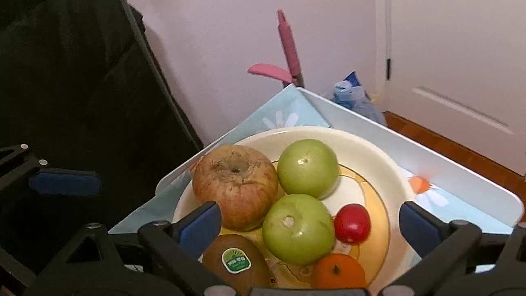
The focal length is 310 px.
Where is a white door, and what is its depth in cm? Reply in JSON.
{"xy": [479, 5], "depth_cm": 85.7}
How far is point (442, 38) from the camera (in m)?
1.050
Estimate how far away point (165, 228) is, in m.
0.090
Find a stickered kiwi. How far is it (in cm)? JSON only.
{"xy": [235, 264], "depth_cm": 19.0}
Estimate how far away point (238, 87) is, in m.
0.873
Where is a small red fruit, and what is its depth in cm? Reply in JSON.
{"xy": [352, 223], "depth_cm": 22.3}
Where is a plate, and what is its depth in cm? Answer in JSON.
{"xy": [390, 168], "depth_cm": 25.2}
